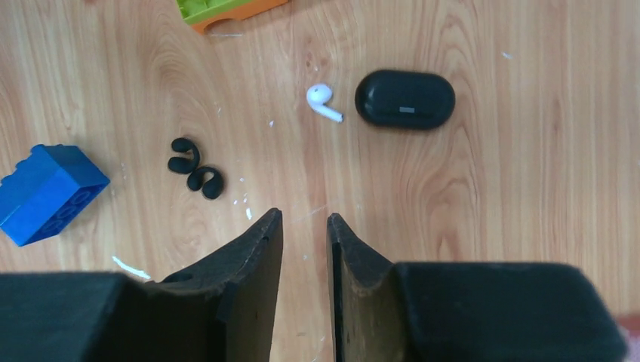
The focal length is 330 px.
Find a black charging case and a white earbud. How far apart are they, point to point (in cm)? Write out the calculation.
Black charging case: at (405, 99), depth ~ 21.2 cm
White earbud: at (318, 93), depth ~ 22.6 cm
Offset in the image plane ~ 5.7 cm
Depth offset = 22.6 - 21.2 = 1.4 cm
Distance = sqrt(offset in the image plane**2 + depth offset**2) = sqrt(5.7**2 + 1.4**2) = 5.9 cm
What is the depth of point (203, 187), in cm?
23.5
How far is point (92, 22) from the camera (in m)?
0.236
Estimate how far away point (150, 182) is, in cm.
24.8
